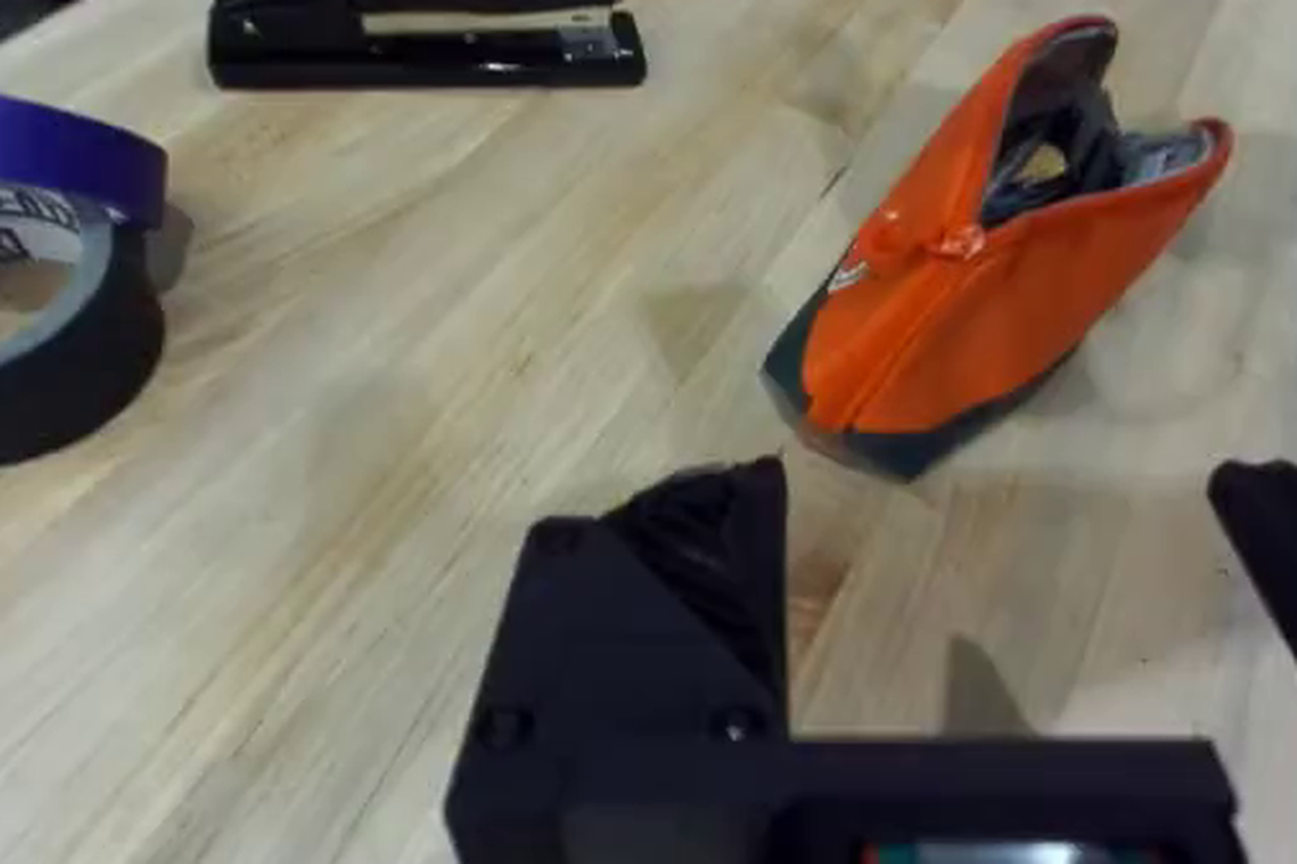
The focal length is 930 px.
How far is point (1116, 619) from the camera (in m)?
0.36
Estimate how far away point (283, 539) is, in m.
0.30
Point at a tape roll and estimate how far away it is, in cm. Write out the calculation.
Location: (70, 173)
Edge pixels: (71, 116), (71, 442)
Apparent size = 442 - 116 = 326 px
Real size ≈ 10.2 cm
Depth = focal length * real size / apparent size = 930 * 10.2 / 326 = 29.1 cm
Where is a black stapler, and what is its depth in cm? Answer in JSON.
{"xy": [293, 34], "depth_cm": 39.1}
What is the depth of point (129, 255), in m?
0.30
